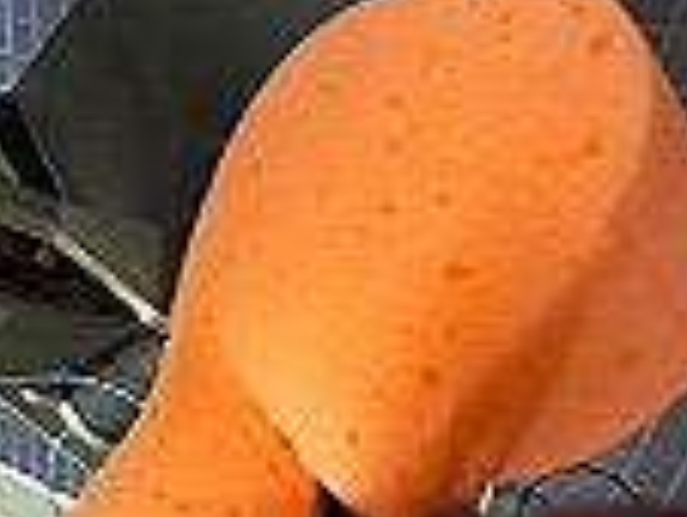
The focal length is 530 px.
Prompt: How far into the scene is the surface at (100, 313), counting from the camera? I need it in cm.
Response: 32 cm.

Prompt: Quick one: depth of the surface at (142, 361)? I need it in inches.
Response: 14 in.

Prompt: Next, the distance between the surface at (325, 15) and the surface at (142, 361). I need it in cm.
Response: 27 cm.

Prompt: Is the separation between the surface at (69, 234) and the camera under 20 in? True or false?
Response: True.

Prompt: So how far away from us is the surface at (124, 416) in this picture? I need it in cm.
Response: 39 cm.

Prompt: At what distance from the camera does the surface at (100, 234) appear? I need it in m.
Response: 0.32 m.

